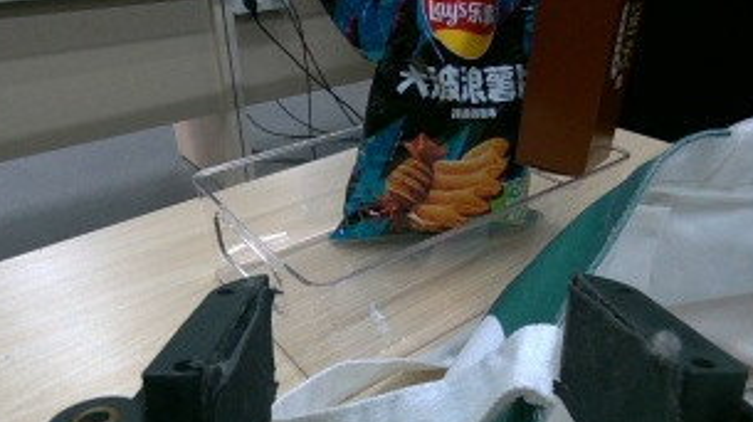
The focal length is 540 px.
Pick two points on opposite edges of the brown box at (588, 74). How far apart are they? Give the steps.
Actual span ≈ 6.1 cm
Opposite edges: (528, 66), (626, 79)
Apparent span = √((626 − 528)² + (79 − 66)²) = 99 px
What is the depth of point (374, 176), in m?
0.364
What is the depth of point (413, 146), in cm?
34.9
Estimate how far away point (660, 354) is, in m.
0.074
